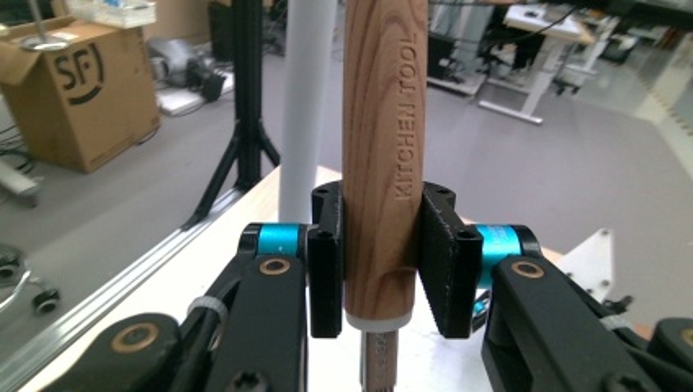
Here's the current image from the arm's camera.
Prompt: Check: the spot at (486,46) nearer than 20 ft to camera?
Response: Yep.

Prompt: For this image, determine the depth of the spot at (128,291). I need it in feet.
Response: Looking through the camera, the spot at (128,291) is about 3.7 ft away.

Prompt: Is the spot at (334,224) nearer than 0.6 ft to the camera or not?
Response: Yep.

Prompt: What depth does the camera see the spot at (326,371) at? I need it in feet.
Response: The distance between the camera and the spot at (326,371) comes out to 1.3 ft.

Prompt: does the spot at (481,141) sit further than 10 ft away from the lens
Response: Nope.

